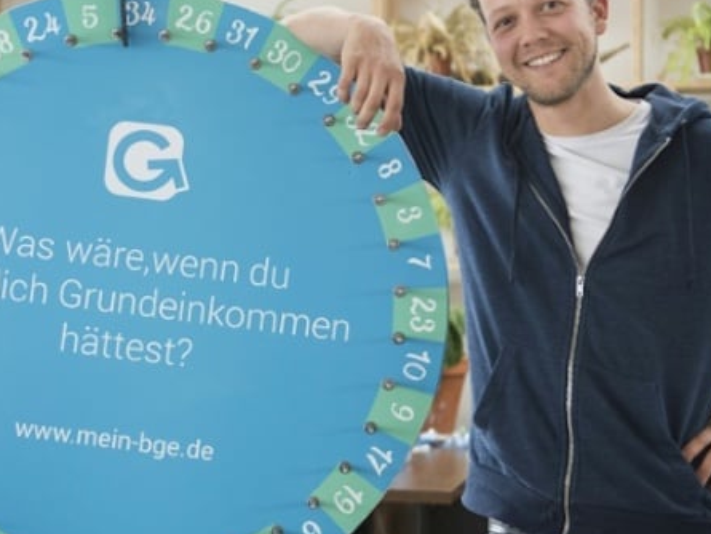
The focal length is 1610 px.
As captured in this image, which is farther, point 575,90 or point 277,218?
point 575,90

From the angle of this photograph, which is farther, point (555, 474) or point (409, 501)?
point (409, 501)

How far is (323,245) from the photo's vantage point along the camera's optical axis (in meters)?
1.32

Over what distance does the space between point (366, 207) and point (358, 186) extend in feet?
0.06

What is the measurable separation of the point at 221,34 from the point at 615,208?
730mm

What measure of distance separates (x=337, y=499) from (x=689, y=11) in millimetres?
5118

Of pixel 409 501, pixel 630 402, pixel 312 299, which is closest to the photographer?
pixel 312 299

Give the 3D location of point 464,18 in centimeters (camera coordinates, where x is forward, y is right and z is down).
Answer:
(584, 39, -90)

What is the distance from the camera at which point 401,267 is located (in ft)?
4.33

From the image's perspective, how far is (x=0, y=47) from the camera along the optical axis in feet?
4.45

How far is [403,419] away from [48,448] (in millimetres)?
297

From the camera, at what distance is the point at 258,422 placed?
4.33 feet

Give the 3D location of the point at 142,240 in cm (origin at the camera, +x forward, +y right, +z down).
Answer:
(133, -18, -2)

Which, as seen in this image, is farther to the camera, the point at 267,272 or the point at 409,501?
the point at 409,501

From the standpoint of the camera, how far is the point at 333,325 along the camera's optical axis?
1313 millimetres

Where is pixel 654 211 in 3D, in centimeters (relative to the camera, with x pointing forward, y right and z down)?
(193, 36, -7)

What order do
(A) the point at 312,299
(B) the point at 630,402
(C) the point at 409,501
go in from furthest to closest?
1. (C) the point at 409,501
2. (B) the point at 630,402
3. (A) the point at 312,299

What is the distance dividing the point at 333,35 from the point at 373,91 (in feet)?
0.78

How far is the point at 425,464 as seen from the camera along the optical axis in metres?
4.82

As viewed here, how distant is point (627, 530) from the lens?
1.88 meters

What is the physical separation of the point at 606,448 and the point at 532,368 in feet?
0.41

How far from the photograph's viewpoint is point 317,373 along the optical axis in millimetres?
1314

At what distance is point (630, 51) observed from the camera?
20.2 ft
